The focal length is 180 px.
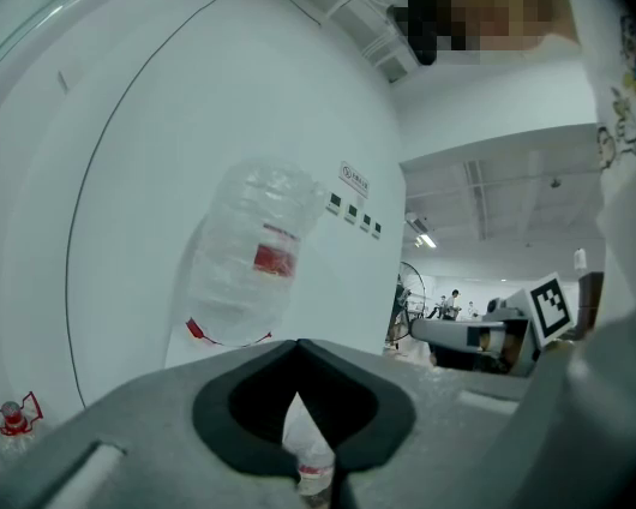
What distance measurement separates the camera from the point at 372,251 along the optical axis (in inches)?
43.56

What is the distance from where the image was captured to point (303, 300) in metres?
0.754

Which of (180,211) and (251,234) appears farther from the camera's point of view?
(180,211)

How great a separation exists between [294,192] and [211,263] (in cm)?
23.8

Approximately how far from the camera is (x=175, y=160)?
41.4cm

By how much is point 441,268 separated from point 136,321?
753.4 centimetres

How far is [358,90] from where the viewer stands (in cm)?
108.3

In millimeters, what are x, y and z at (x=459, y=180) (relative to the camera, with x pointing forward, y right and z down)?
(2754, 2574, -1316)

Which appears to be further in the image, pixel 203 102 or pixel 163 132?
pixel 203 102

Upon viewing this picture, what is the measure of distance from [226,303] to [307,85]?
3.600ft

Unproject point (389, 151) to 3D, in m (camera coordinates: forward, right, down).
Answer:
(1.320, 0.590, -0.824)

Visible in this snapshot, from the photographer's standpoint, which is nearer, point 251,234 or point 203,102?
point 251,234

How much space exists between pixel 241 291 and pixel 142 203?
1.307ft

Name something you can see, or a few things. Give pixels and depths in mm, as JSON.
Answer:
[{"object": "bottle", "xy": [256, 257], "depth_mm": 353}]

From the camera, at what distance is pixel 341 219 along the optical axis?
0.909m

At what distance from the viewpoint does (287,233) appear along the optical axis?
15.85 inches

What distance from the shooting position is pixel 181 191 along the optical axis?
17.17 inches

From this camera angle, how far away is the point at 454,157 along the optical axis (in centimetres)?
117.4
